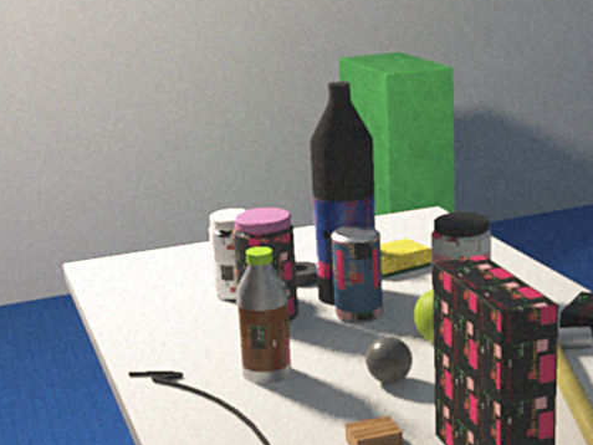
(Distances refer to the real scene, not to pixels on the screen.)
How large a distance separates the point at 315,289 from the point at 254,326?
331 mm

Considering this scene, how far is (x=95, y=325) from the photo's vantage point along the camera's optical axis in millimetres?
1504

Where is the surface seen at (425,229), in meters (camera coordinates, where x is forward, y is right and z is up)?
(1.842, 0.223, -0.012)

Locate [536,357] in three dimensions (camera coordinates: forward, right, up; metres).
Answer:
(0.974, 0.219, -0.123)

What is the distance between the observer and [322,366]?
133.2cm

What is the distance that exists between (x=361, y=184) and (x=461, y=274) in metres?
0.437

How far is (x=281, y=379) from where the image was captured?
129.8 cm

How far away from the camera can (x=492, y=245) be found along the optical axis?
68.53 inches

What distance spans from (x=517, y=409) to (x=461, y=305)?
11.3 cm

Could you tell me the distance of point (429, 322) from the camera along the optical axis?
134.4cm

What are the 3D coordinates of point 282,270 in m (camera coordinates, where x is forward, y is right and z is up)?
(1.438, -0.018, -0.064)

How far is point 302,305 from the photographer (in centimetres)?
153.3

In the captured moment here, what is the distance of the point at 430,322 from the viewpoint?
1343 mm

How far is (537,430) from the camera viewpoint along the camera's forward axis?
997 millimetres

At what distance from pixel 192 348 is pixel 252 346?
15.2 centimetres

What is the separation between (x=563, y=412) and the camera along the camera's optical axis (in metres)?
1.181

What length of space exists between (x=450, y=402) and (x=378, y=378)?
0.576ft

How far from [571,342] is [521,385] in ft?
1.223
